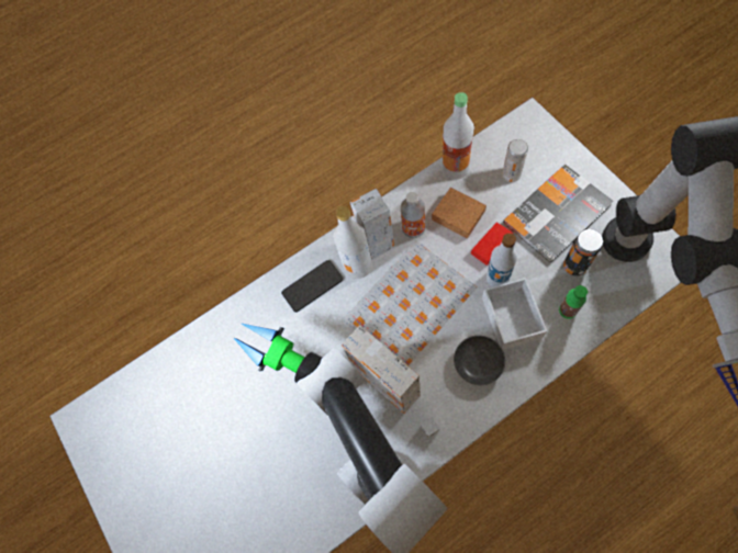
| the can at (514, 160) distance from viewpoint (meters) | 1.49 |
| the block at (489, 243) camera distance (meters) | 1.50 |
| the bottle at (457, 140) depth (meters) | 1.44 |
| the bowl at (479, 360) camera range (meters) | 1.41 |
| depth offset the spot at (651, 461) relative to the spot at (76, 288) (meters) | -0.48 |
